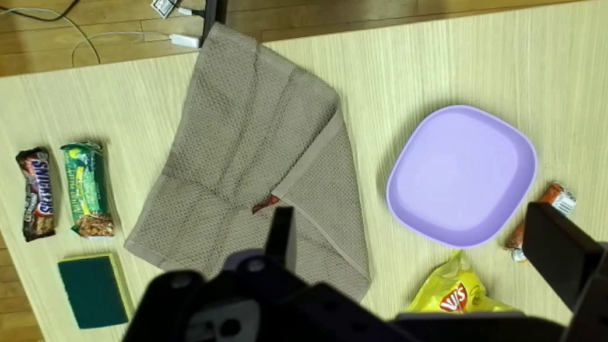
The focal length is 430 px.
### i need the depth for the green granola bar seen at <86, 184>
563 millimetres.

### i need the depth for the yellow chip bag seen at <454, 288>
585 millimetres.

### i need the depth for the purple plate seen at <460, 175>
582 millimetres.

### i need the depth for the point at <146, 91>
552 millimetres.

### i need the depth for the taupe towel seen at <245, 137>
565 millimetres.

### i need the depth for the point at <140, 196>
595 millimetres.

